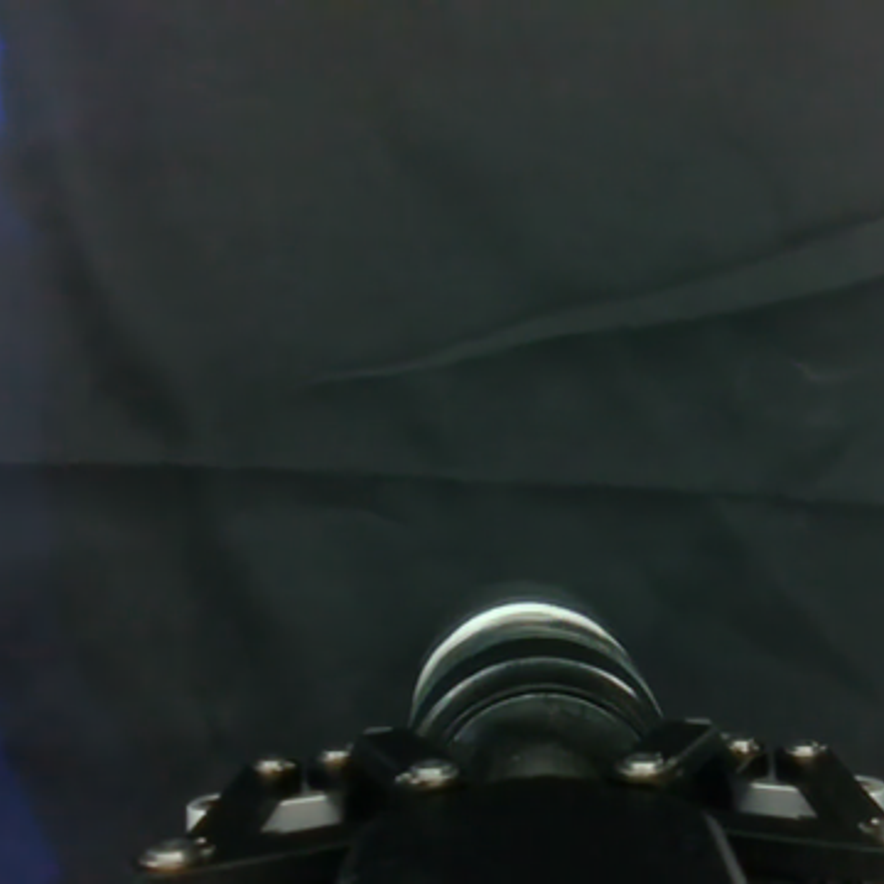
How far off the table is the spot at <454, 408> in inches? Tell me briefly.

It's 0.0 inches up.

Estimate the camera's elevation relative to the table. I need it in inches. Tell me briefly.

It's 13.7 inches up.

